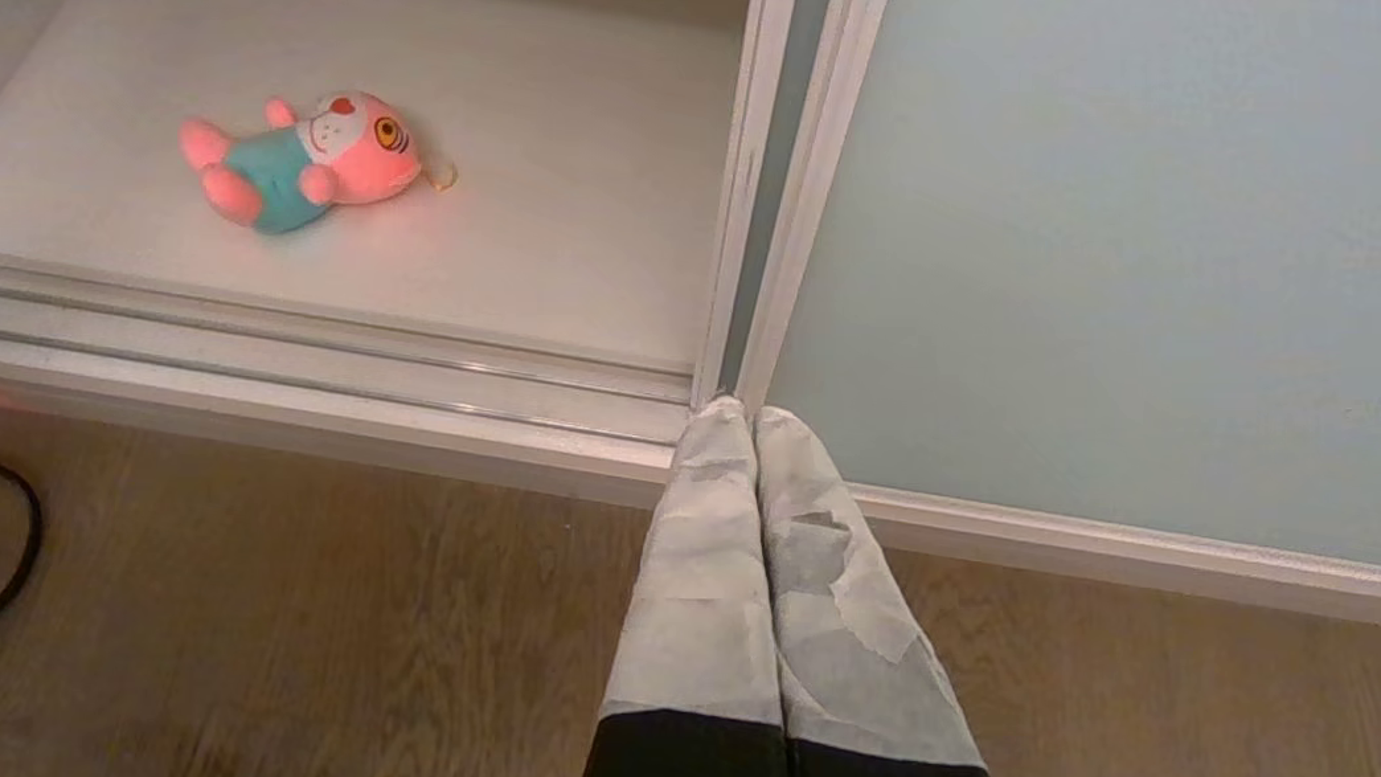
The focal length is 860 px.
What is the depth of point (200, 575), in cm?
69.8
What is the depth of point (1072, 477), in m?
0.622
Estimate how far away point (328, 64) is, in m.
0.838
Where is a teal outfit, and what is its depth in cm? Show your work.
Pixel: (267, 158)
Edge pixels: (255, 135), (298, 226)
Size in the image = sqrt((298 - 255)^2 + (226 - 135)^2) = 101 px
Actual size: about 7.9 cm
Distance = focal length * actual size / size in the image = 860 * 7.9 / 101 = 67.3 cm
